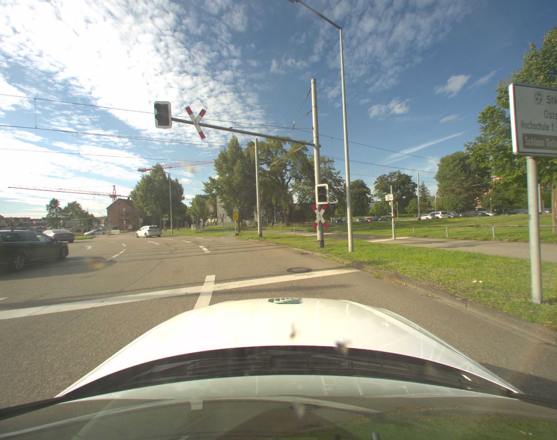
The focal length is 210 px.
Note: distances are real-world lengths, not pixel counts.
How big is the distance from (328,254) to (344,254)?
0.67 meters

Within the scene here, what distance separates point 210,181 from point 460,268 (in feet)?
81.4

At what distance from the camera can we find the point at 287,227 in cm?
3088

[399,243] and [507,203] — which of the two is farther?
[507,203]

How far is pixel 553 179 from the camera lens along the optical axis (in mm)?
9646

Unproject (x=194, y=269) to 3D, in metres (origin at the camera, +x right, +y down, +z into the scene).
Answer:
(-2.87, 1.65, 6.83)

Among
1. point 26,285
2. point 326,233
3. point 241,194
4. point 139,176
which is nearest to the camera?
point 26,285

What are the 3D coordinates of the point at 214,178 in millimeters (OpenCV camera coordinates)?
(-7330, -4288, 22395)

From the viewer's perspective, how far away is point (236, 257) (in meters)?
9.02

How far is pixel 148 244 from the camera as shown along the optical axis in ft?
54.8

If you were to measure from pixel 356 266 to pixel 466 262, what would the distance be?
300 centimetres

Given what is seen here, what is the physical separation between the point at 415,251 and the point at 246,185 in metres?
17.9

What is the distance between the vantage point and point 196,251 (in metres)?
11.6

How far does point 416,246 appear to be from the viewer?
950cm

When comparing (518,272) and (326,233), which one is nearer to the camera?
(518,272)

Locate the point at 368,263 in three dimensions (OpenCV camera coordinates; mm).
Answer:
(2610, 1332, 6313)

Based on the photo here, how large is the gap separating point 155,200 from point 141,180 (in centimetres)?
508

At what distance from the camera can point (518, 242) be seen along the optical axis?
9.09 m

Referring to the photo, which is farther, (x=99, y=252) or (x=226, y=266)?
(x=99, y=252)

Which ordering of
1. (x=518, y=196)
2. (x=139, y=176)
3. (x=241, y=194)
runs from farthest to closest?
1. (x=518, y=196)
2. (x=139, y=176)
3. (x=241, y=194)

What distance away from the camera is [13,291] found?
5055mm

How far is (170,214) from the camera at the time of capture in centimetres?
3893

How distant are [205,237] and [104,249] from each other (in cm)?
950
